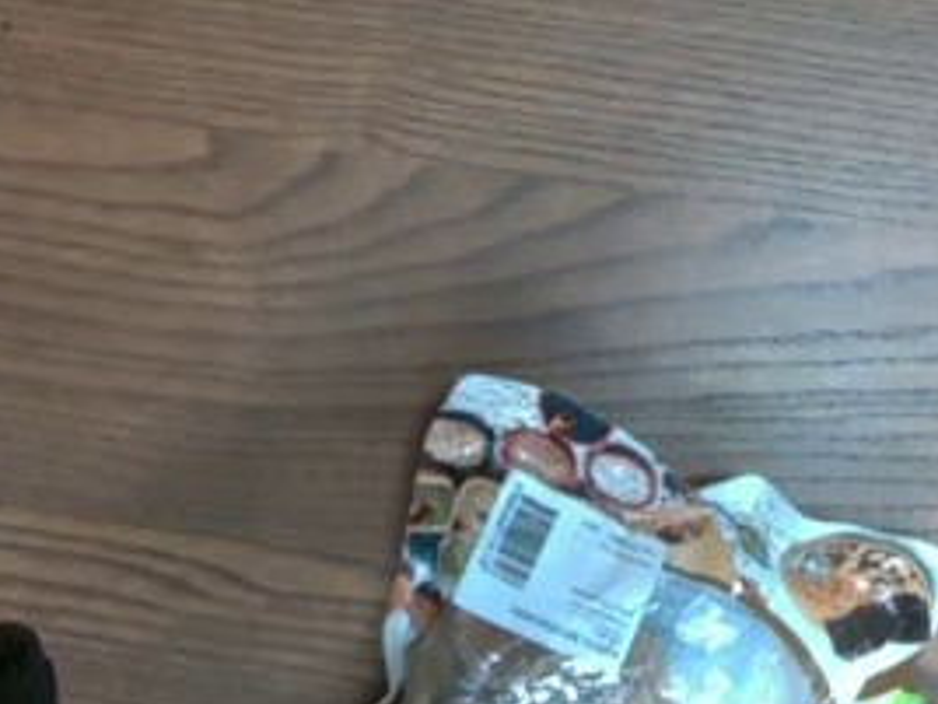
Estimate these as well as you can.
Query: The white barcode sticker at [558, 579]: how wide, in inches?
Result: ~1.9 in.
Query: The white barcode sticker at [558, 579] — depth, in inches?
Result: ~12.0 in.
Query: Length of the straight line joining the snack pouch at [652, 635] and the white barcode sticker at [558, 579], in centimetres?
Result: ~2.9 cm.
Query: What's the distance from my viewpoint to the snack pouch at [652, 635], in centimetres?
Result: ~30.3 cm.
